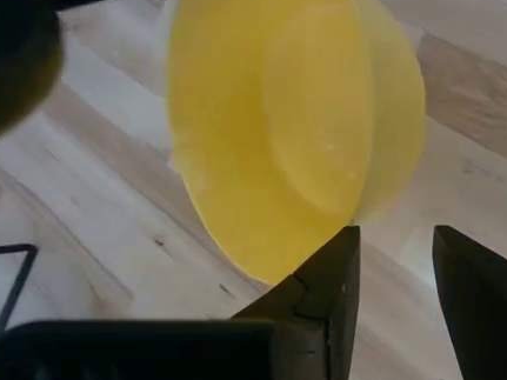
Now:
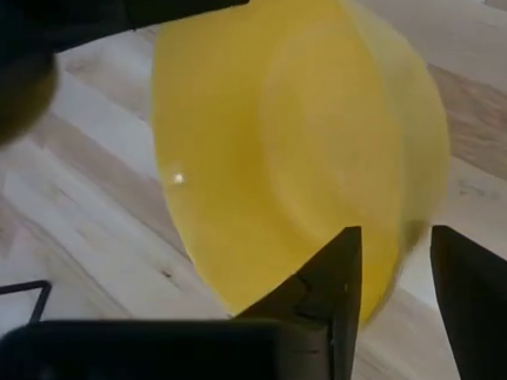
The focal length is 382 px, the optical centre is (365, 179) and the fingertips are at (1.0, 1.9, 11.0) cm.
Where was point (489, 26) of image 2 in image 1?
[505, 4]
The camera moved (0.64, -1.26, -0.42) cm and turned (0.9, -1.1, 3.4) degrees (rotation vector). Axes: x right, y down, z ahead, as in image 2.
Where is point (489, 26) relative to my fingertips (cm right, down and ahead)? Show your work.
In image 1: (505, 4)
Lens distortion: small
Without the rotation = (505, 4) rotated by (-0.9, 1.1, -3.4) degrees = (502, 2)
Shift in y = 2 - 26 = -24 px
Pixels from centre = 2 - 179 = -177 px
Depth = (focal length * move down - pixels from centre * move ahead) / shift = (382 * (-1.26) - (-177) * (-0.42)) / (-24) = (-481.32 - 74.34) / (-24) = -555.66 / (-24) = 23.2 cm
Right of the camera = (x - centre x) * depth / focal length = (489 - 365) * 23.2 / 382 = 7.5 cm
Down from the camera = (y - centre y) * depth / focal length = (26 - 179) * 23.2 / 382 = -9.3 cm
Offset = (right, down, depth) - fingertips = (7.5, -9.3, 23.2) - (1.0, 1.9, 11.0) = (6.5, -11.2, 12.2) cm
If I closed now, would that point be between the fingertips? no
